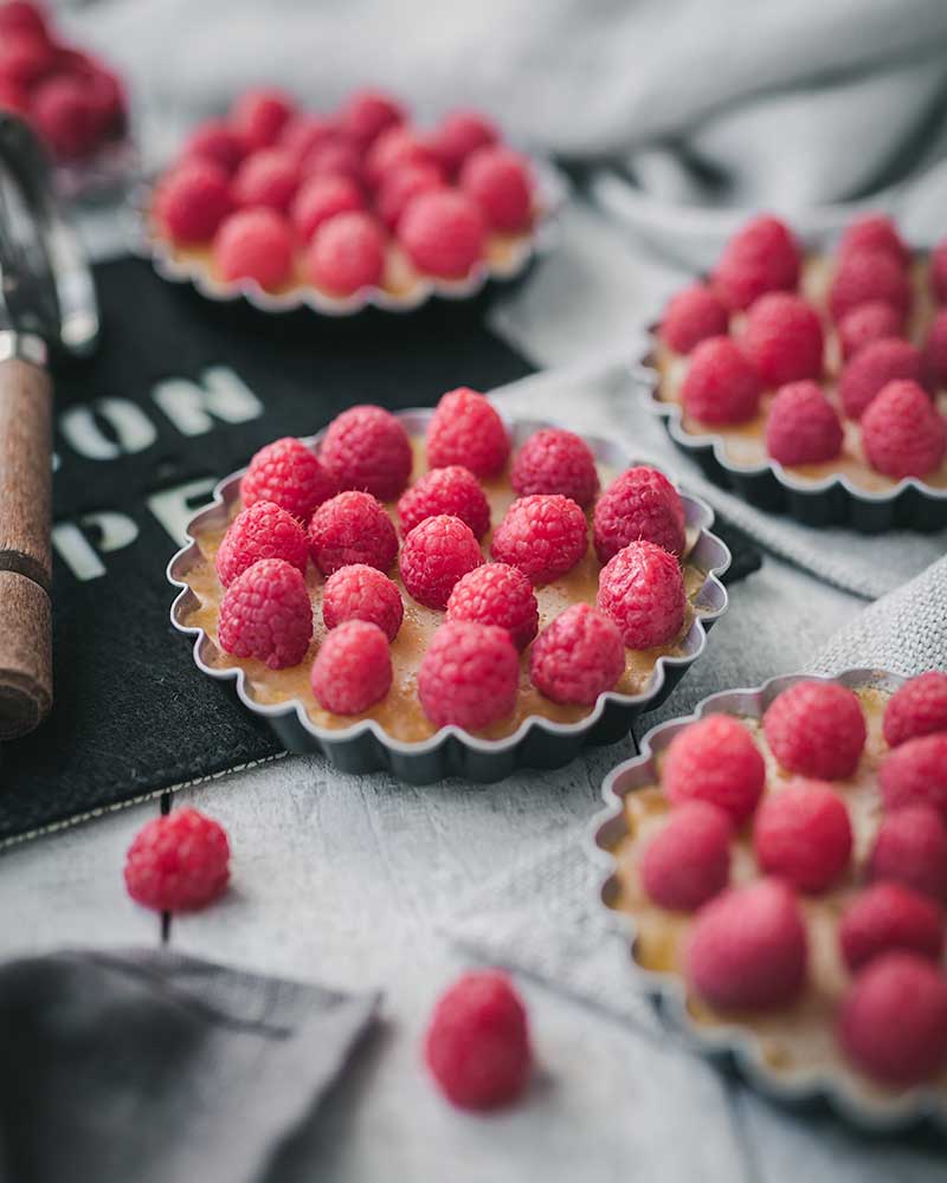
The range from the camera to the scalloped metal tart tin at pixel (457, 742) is 38.7 centimetres.
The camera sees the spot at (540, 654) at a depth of 39.6 centimetres.
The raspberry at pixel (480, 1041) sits 34.5 centimetres from the camera.
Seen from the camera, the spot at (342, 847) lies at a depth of 40.3 centimetres.
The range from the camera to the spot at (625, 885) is 36.2 centimetres.
